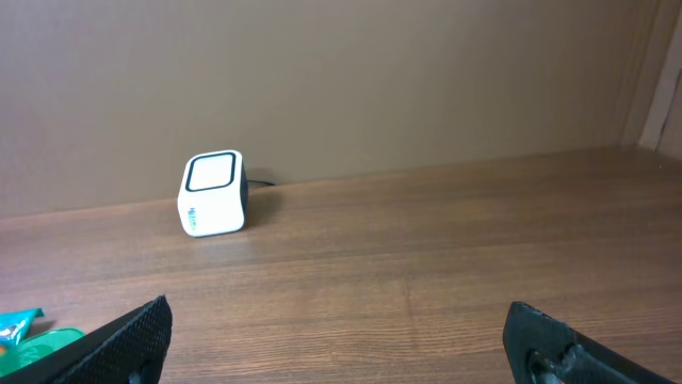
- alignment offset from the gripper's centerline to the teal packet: 33.6 centimetres left, 20.1 centimetres down
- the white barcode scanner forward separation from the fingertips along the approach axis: 37.9 centimetres
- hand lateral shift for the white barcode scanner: 17.9 centimetres left
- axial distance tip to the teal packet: 19.6 centimetres
